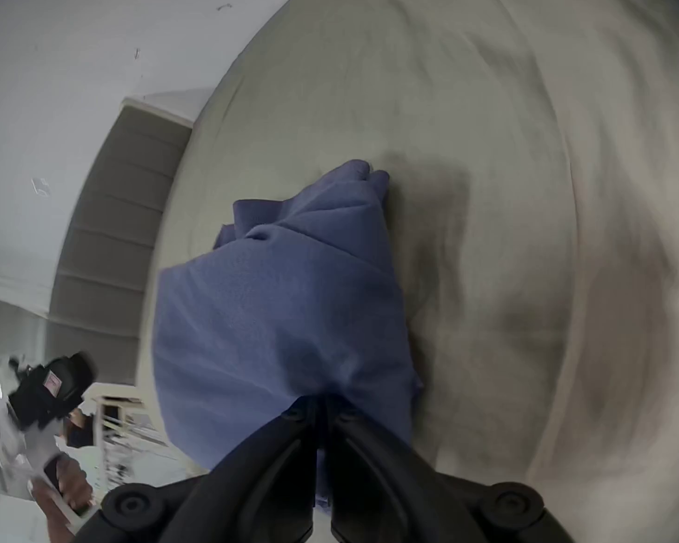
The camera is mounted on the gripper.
> Range to pixel x=517, y=475 in millimeters? A rough figure will do. Number only.
59
> For this image, is pixel x=432, y=137 less than 80 mm away from the camera?
no
> Based on this photo, what's the distance between pixel x=517, y=475 and pixel x=150, y=169 in millimeters? A rough figure will do. Number only.
1191
> Find which of pixel x=342, y=268 and pixel x=150, y=169 lies farther from the camera.
pixel x=150, y=169
> Pixel x=432, y=137 from pixel x=482, y=463, distance in millimeters? A rough figure will do. Number only.
140
> What's the range from the camera to pixel x=107, y=185 in millimeters? A rough figure will do. Number only.
672
